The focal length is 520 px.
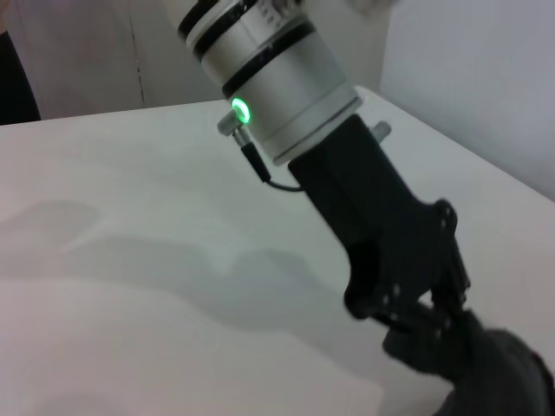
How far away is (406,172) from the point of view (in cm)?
61.1

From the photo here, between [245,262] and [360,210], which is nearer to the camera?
[360,210]

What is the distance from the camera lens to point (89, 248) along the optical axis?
1.541 feet

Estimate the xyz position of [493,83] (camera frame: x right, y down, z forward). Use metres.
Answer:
(0.255, -0.153, 0.641)

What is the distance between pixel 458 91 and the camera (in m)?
0.699

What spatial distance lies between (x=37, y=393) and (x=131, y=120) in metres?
0.451

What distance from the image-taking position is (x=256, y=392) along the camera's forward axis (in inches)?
13.38

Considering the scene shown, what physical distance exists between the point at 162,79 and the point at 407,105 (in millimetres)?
1381

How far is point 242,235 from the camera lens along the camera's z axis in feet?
1.618

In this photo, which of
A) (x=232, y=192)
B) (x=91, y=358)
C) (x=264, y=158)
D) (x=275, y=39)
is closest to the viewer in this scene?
(x=275, y=39)

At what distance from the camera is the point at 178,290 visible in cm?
42.4

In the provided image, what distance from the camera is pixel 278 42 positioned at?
0.814 ft

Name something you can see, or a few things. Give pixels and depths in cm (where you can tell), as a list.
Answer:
- table (131, 261): 45.5 cm
- rag (503, 373)
- green light (240, 109)

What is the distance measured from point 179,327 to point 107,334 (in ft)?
0.166

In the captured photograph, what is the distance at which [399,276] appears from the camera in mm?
257

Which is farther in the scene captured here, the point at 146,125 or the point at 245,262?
the point at 146,125

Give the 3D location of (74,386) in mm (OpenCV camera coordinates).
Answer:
(-134, 114, 341)

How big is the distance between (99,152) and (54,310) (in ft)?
0.914
